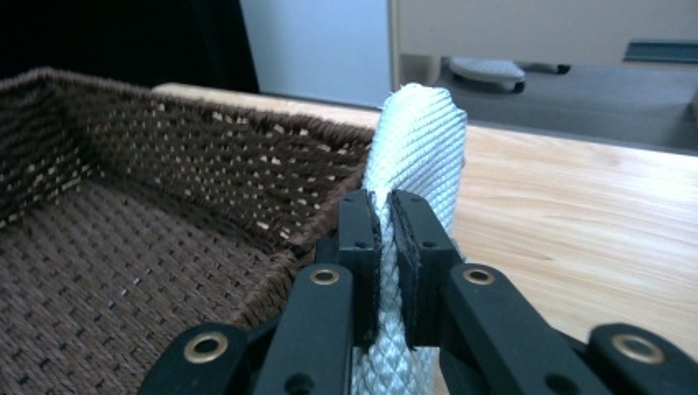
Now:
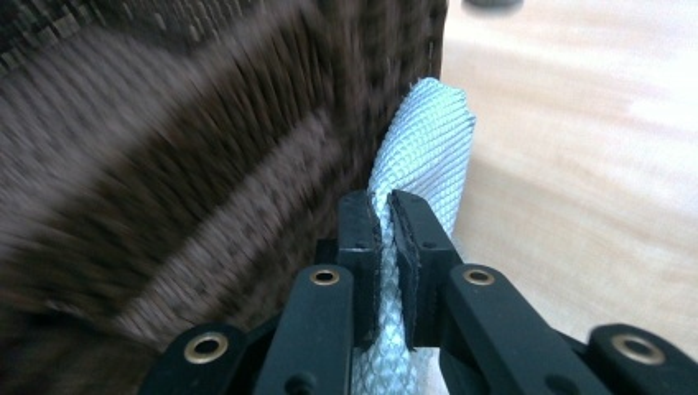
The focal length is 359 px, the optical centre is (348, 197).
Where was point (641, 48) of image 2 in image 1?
[556, 207]
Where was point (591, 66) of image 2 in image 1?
[521, 222]
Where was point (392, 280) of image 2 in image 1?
moved
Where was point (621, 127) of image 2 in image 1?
[548, 278]
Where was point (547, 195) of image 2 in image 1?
hidden
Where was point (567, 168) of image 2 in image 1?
hidden
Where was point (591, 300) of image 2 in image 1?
out of view
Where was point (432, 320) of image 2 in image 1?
on the gripper
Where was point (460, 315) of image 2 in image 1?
on the gripper
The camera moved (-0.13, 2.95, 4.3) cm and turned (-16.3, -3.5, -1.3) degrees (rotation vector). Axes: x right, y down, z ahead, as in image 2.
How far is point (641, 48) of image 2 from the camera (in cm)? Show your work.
Match in image 1: (556, 207)
Lens distortion: small
Without the rotation = (556, 207) rotated by (16.3, 3.5, 1.3) degrees = (595, 107)
Disparity in y = 107 − 48 = 59 px
Pixels from centre = 107 − 197 = -90 px
Depth = (focal length × move down − pixels from centre × move ahead) / disparity = (359 × 2.95 − (-90) × 4.3) / 59 = (1059.05 − (-387)) / 59 = 1446.05 / 59 = 24.5 cm
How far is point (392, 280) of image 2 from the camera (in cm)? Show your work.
Match in image 1: it moved, so can't triangulate
Depth ≈ 9.1 cm
